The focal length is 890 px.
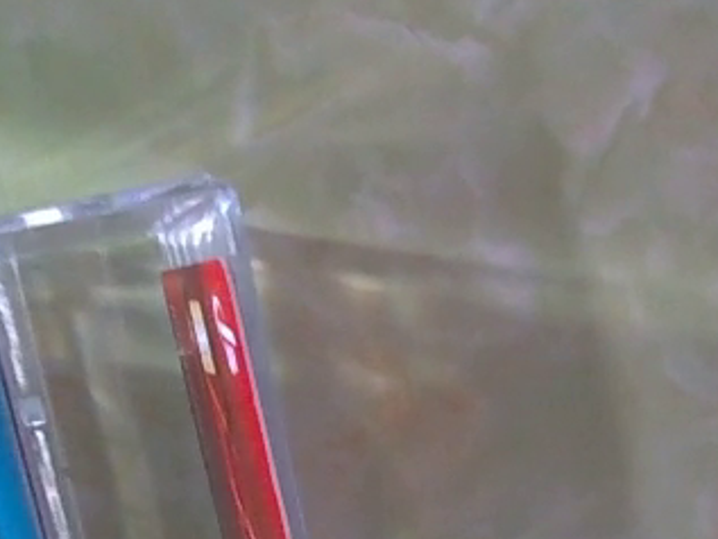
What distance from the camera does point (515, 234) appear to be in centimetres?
17.5

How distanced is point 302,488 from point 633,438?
6.8 centimetres

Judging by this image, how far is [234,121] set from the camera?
0.577 ft

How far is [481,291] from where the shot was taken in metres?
0.18

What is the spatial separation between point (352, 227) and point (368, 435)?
4.2cm

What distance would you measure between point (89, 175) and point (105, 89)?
1.6 cm

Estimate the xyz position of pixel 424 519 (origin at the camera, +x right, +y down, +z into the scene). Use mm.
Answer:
(13, 51, 178)

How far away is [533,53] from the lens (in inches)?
6.84

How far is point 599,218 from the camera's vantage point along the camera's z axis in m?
0.17

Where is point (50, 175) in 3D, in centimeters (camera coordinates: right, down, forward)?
(-5.7, -1.7, 17.7)

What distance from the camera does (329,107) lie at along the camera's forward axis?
0.575 ft

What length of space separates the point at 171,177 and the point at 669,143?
9.8 cm

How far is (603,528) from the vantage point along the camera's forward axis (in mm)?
177

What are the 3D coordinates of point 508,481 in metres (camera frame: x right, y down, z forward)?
(0.031, 0.044, 0.177)

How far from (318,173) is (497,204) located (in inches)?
1.39

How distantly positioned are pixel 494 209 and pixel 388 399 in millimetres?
44

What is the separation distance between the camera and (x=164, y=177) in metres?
0.18

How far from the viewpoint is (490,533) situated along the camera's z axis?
17.8 cm
